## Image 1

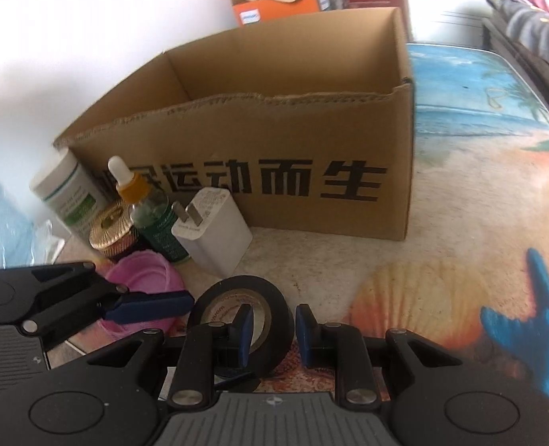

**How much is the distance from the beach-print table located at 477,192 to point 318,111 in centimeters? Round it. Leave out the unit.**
15

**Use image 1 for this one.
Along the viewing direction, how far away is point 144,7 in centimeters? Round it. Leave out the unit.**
81

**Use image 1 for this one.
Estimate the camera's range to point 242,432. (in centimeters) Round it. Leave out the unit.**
4

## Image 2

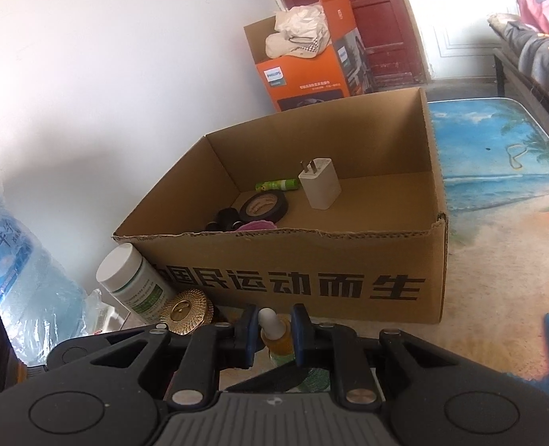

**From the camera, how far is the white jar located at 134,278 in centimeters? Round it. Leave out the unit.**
25

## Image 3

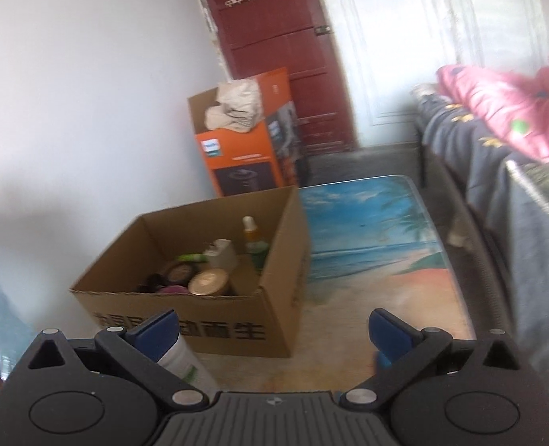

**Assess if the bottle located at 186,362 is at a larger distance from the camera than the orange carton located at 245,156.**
No.

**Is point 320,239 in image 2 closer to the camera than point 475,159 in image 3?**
Yes.

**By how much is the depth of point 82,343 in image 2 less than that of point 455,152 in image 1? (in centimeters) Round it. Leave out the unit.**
8

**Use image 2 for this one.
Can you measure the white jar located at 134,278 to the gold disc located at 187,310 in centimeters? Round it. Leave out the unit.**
6

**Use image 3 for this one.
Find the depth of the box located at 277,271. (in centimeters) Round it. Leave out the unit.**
29

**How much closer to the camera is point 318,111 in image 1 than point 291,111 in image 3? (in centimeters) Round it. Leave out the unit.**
149

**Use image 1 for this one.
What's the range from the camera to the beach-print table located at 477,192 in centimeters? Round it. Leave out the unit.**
19

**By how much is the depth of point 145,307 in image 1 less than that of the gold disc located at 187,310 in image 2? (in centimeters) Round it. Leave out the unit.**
11

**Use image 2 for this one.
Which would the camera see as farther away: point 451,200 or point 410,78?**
point 410,78

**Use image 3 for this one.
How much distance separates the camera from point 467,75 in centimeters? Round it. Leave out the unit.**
69

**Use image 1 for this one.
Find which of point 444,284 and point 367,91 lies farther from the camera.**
point 367,91

